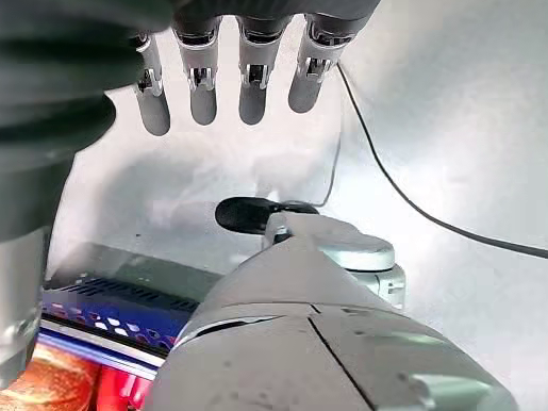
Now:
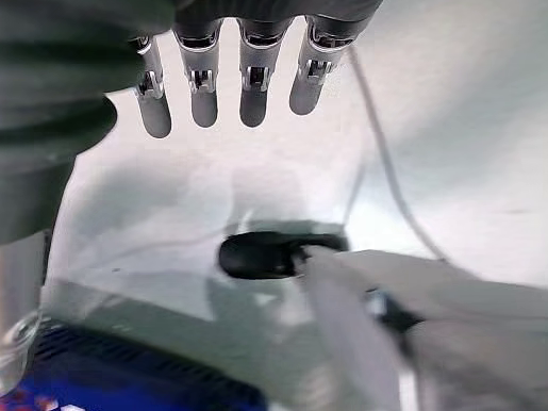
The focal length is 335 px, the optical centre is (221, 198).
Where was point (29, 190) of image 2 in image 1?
on the gripper
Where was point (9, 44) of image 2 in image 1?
on the gripper
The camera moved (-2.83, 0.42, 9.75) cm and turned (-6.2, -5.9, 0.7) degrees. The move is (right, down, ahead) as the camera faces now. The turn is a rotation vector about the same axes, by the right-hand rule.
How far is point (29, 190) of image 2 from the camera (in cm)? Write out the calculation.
Same point in image 1: it moves with the camera, so can't triangulate
Estimated depth ≈ 4.9 cm
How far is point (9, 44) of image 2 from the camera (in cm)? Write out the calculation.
Same point in image 1: it moves with the camera, so can't triangulate
Estimated depth ≈ 3.7 cm
